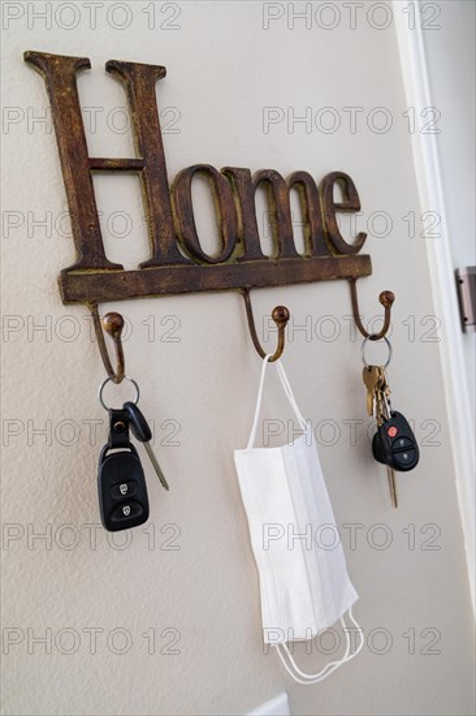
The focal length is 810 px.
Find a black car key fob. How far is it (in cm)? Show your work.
Pixel: (121, 479)
Opposite edges: (117, 410), (124, 529)
Size in the image = sqrt((124 - 117)^2 + (529 - 410)^2) = 119 px
Physical size ≈ 9.3 cm
Distance = focal length * physical size / size in the image = 810 * 9.3 / 119 = 63.3 cm
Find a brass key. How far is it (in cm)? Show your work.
Pixel: (371, 385)
Opposite edges: (371, 366), (371, 415)
Size in the image = 415 - 366 = 49 px
Physical size ≈ 4.8 cm
Distance = focal length * physical size / size in the image = 810 * 4.8 / 49 = 79.3 cm
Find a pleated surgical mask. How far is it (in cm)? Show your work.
Pixel: (294, 561)
Opposite edges: (263, 361), (317, 681)
Size in the image = sqrt((317 - 263)^2 + (681 - 361)^2) = 325 px
Physical size ≈ 28.4 cm
Distance = focal length * physical size / size in the image = 810 * 28.4 / 325 = 70.8 cm
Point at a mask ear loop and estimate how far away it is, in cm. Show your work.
Pixel: (258, 404)
Opposite edges: (247, 449), (267, 356)
Size in the image = sqrt((267 - 247)^2 + (449 - 356)^2) = 95 px
Physical size ≈ 8.5 cm
Distance = focal length * physical size / size in the image = 810 * 8.5 / 95 = 72.5 cm
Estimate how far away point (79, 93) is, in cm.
67.9
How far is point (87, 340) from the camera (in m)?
0.67
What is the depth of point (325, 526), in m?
0.72
